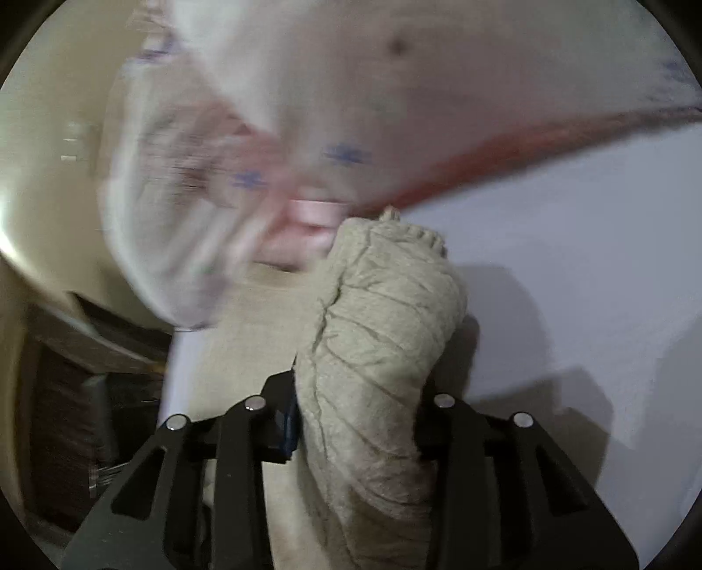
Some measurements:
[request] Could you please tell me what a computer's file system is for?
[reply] It organizes how files are stored on a drive and how they are found again.
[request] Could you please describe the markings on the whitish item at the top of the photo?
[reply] It has small blue star-like or flower-like marks on it.
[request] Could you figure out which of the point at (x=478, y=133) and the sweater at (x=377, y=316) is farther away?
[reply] The point at (x=478, y=133)
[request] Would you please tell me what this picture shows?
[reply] A black gripper is holding a bunched-up beige knitted fabric item over a pale surface, with a blurry whitish item with blue and reddish markings behind it.
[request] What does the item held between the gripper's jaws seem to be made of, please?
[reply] Soft knitted fabric
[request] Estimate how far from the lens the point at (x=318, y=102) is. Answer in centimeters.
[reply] About 13.0 cm
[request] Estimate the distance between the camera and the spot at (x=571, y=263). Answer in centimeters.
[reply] About 9.7 cm
